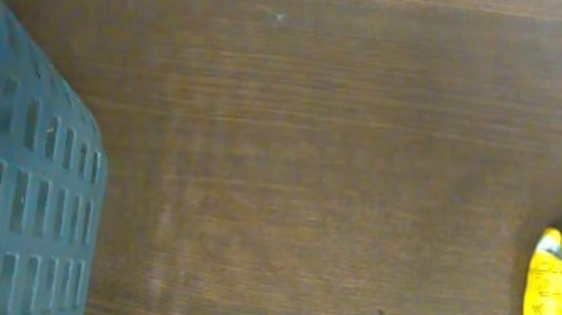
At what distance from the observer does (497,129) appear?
38.2 cm

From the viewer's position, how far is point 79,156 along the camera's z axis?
343 millimetres

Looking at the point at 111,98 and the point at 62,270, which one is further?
the point at 111,98

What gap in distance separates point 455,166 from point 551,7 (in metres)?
0.15

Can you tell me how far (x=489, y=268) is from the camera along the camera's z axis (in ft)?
1.17

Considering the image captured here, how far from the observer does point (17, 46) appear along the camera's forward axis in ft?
0.83

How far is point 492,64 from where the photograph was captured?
39.4 centimetres

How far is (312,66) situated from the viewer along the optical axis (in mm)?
404

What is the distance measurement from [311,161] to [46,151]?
17.1 centimetres

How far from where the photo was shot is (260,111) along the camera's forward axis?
15.68 inches

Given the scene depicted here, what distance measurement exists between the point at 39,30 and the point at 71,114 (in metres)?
0.14

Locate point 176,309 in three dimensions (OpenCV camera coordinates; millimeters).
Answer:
(-69, 102, 369)

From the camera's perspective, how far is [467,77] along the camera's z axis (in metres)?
0.39

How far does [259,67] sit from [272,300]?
0.17 m

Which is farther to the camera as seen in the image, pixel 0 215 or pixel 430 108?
pixel 430 108

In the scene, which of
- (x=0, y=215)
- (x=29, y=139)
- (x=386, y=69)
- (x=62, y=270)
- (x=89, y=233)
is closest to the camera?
(x=0, y=215)

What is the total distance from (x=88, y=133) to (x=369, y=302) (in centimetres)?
21.3

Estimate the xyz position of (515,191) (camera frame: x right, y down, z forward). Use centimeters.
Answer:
(16.5, 2.4, 36.9)

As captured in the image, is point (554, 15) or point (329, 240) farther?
point (554, 15)

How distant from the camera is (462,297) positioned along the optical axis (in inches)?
13.98

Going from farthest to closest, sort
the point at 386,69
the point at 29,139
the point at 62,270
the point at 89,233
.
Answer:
the point at 386,69 > the point at 89,233 > the point at 62,270 > the point at 29,139

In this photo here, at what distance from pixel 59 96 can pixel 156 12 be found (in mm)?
144

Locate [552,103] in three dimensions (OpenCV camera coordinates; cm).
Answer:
(19.8, -4.0, 38.3)
